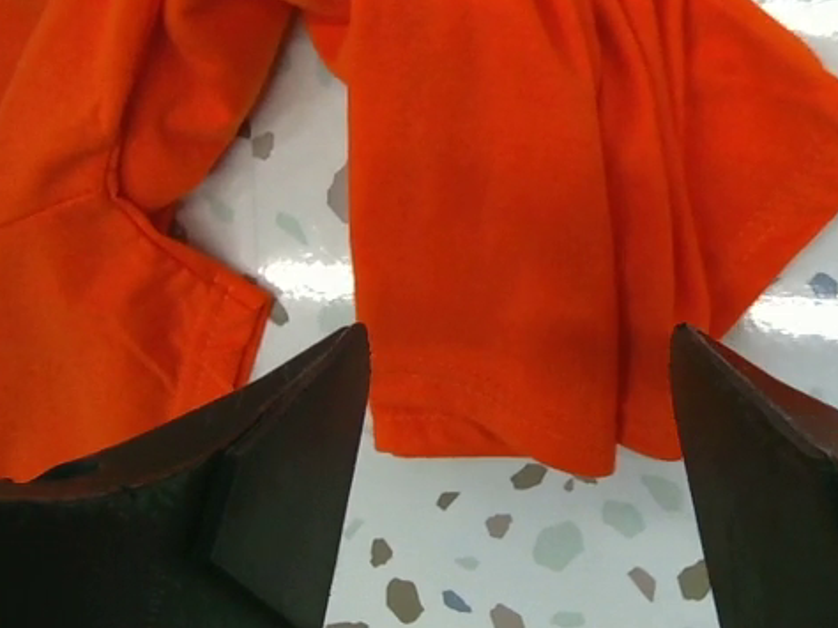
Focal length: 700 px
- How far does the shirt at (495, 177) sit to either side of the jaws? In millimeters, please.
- Left: 7 millimeters.
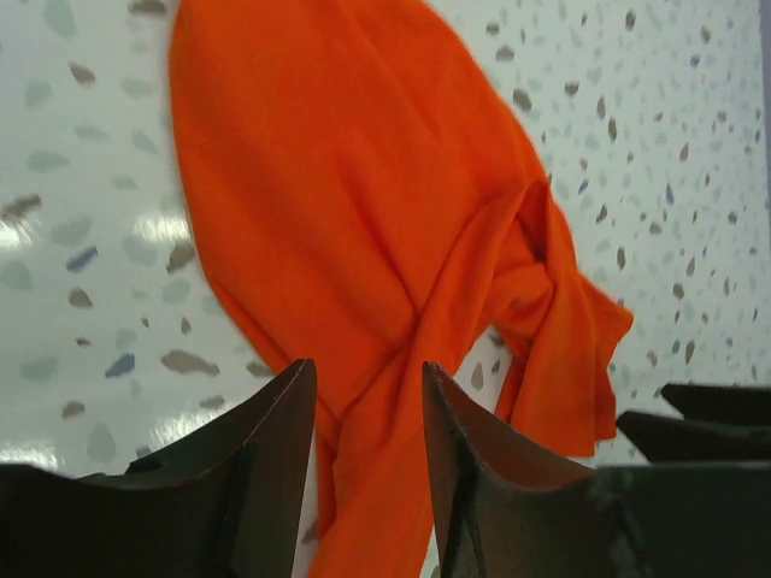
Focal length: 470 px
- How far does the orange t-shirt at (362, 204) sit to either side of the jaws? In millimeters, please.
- Left: 9 millimeters.
